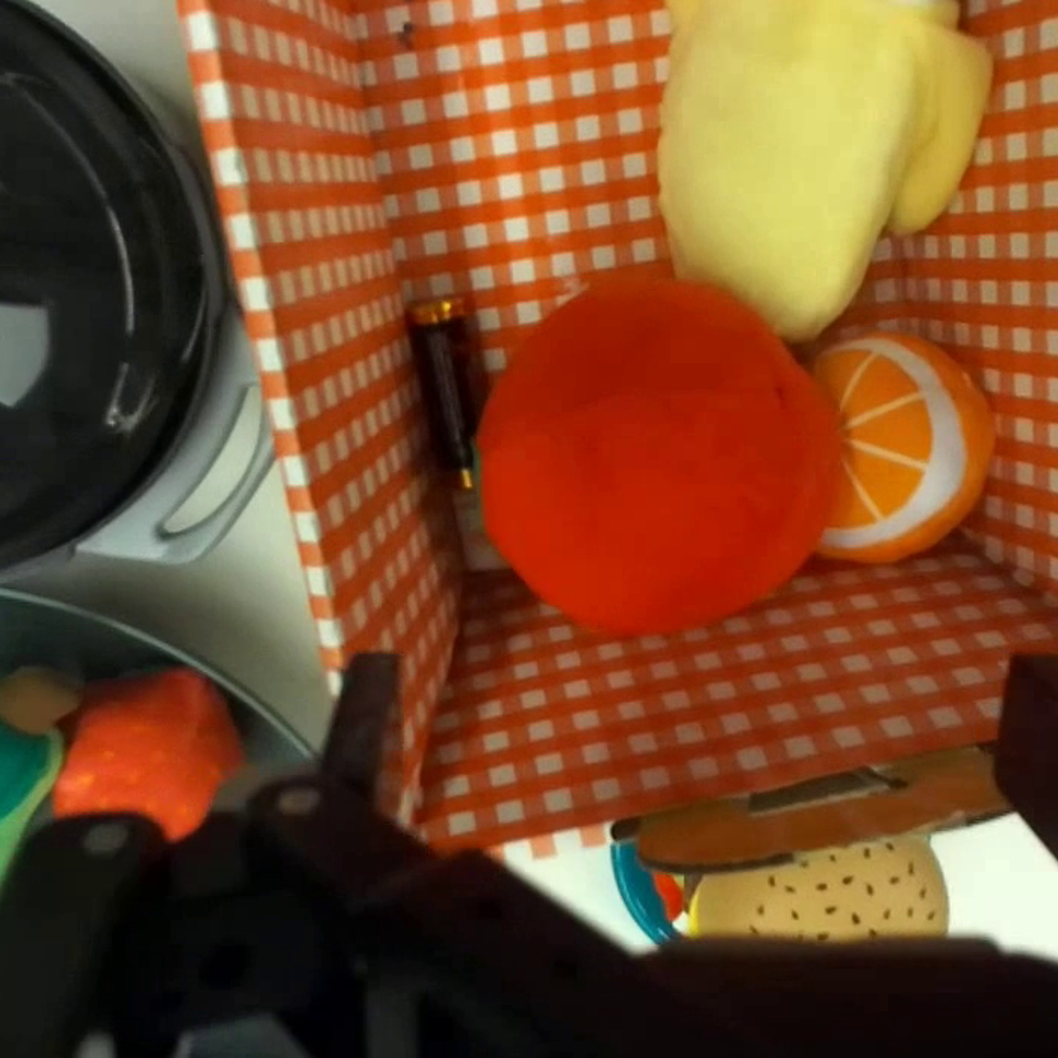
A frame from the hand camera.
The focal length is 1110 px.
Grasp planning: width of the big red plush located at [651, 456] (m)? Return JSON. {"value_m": 0.077}
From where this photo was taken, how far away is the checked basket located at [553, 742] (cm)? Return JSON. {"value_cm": 25.2}
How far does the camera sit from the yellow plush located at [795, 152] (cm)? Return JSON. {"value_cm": 23.6}
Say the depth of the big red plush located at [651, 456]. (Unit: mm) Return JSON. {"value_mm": 227}
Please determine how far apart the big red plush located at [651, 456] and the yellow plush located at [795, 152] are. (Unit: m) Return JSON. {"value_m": 0.073}
